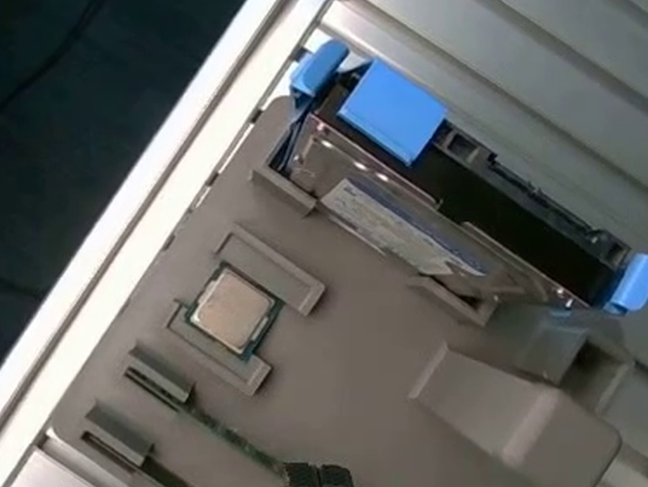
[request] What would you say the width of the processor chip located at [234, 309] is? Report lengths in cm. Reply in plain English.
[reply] The processor chip located at [234, 309]: about 3.6 centimetres.
